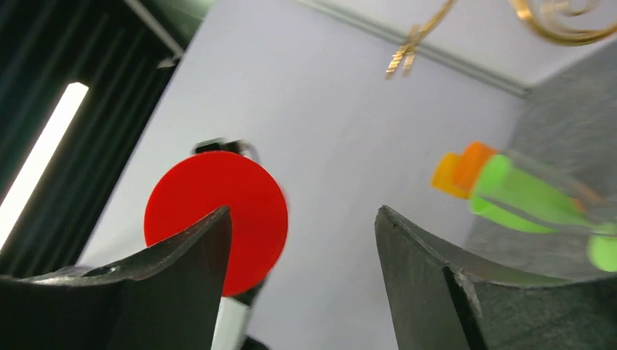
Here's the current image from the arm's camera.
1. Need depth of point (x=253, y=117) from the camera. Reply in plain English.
Point (x=253, y=117) lies at roughly 910 mm from the camera.
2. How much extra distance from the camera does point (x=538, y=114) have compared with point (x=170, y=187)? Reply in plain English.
Behind point (x=170, y=187), at a greater camera distance, sits point (x=538, y=114), by 544 mm.
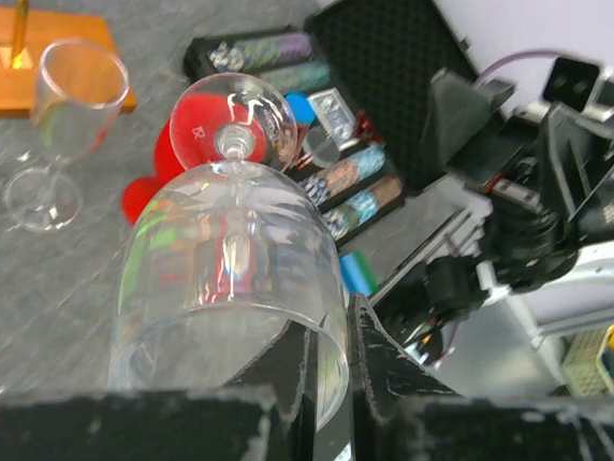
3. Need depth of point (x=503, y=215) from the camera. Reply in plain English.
Point (x=503, y=215) lies at roughly 379 mm from the camera.
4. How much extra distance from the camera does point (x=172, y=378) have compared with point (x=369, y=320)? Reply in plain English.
Behind point (x=369, y=320), at a greater camera distance, sits point (x=172, y=378), by 27 mm.
